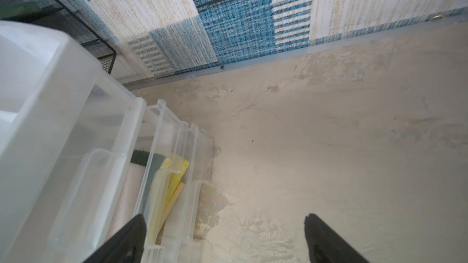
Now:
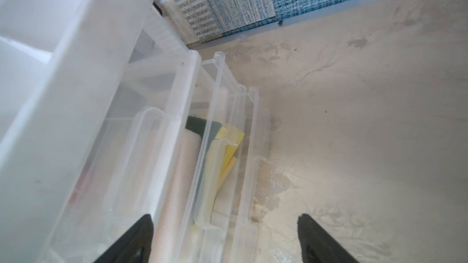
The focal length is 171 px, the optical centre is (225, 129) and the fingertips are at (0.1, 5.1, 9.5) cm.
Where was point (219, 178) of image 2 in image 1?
[165, 203]
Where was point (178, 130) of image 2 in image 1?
[123, 166]
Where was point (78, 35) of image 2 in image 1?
[34, 106]
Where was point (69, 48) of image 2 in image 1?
[28, 115]
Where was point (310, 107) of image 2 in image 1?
[242, 137]
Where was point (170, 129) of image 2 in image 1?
[116, 164]
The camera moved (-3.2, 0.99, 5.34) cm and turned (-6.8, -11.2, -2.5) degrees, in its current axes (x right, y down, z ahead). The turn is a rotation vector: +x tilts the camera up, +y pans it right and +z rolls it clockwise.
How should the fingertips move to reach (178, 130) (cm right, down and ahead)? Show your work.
In image 1: (123, 166)
Lens distortion: small
With the camera's turn undone = (123, 166) rotated by (6.8, 11.2, 2.5) degrees = (164, 140)
Shift in x = 164 - 178 = -14 px
Pixels from centre = 164 - 225 = -61 px
Depth = (focal length · move right - pixels from centre · move ahead) / shift = (171 · (-3.2) - (-61) · 5.34) / (-14) = (-547.2 - (-325.74)) / (-14) = -221.46 / (-14) = 15.8 cm
Right of the camera = (x - centre x) · depth / focal length = (178 - 225) · 15.8 / 171 = -4.3 cm
Down from the camera = (y - centre y) · depth / focal length = (130 - 129) · 15.8 / 171 = 0.1 cm
Offset = (right, down, depth) - fingertips = (-4.3, 0.1, 15.8) - (0.1, 5.1, 9.5) = (-4.4, -5.0, 6.3) cm
Would the fingertips close on that exact spot? no
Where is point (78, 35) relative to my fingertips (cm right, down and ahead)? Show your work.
In image 1: (34, 106)
Lens distortion: small, but non-square pixels can throw off triangulation
Estimated depth ≈ 9.5 cm
Right of the camera ≈ -8.2 cm
Down from the camera ≈ -4.9 cm
Offset = (right, down, depth) - fingertips = (-8.2, -4.9, 9.5) - (0.1, 5.1, 9.5) = (-8.3, -10.0, 0.0) cm
Would the fingertips close on that exact spot? no
